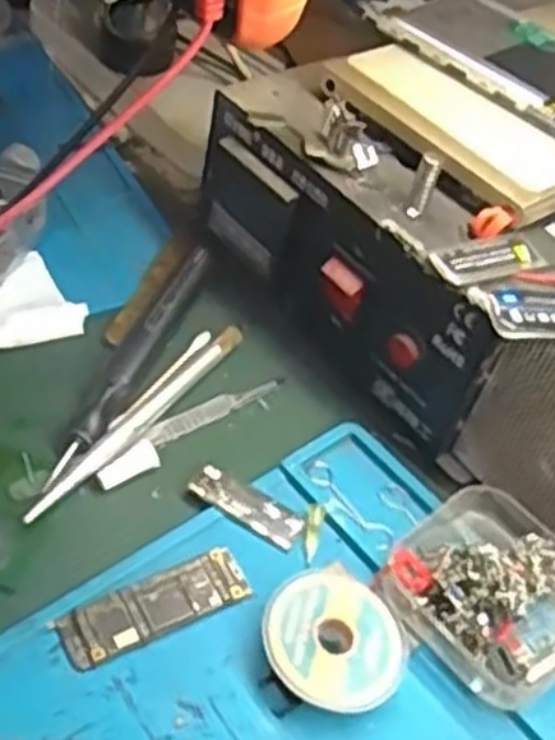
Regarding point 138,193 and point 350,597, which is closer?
point 350,597

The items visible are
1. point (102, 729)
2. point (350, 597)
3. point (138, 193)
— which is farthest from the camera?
point (138, 193)

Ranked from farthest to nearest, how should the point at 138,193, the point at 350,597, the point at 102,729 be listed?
the point at 138,193
the point at 350,597
the point at 102,729

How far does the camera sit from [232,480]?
1.191 ft

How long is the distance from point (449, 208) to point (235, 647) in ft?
0.577

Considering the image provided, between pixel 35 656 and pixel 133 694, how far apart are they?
0.109 ft

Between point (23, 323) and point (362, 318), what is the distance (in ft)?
0.472

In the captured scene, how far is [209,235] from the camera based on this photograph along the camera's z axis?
1.411 feet

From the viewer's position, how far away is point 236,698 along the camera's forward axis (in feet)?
1.020

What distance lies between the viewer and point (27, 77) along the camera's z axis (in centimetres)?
50.8

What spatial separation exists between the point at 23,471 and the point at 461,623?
0.162 m

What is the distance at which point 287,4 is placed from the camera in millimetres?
318

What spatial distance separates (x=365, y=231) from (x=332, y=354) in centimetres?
6.4

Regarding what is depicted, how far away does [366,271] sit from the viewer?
1.197ft

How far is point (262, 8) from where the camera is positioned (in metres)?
0.313

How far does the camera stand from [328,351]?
1.326 feet

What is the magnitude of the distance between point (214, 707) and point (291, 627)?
0.034 m

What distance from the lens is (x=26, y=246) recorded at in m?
0.424

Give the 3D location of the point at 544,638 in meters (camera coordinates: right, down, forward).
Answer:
(0.088, 0.088, 0.340)

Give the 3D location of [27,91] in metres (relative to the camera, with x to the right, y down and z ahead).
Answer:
(-0.142, -0.158, 0.504)

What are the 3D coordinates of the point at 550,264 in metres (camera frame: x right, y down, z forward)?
(0.098, -0.040, 0.347)

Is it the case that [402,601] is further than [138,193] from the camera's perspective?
No
